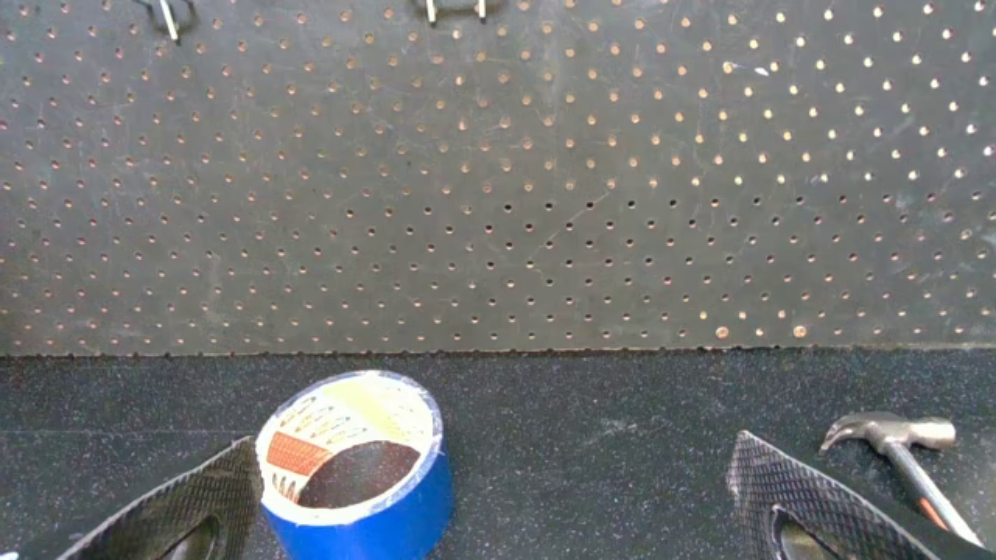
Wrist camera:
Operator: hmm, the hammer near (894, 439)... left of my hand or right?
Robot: Right, judging by the image.
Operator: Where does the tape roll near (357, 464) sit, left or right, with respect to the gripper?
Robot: Should be left.
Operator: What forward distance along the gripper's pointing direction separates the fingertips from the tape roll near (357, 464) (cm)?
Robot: Approximately 13.0 centimeters.
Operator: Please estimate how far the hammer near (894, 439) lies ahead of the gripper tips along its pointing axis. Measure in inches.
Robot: 4.8 inches in the pointing direction.
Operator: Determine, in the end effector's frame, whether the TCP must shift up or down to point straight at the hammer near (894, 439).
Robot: It's down in the gripper's frame.
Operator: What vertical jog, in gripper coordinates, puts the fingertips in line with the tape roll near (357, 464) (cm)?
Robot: Move the gripper 15.1 centimeters down.
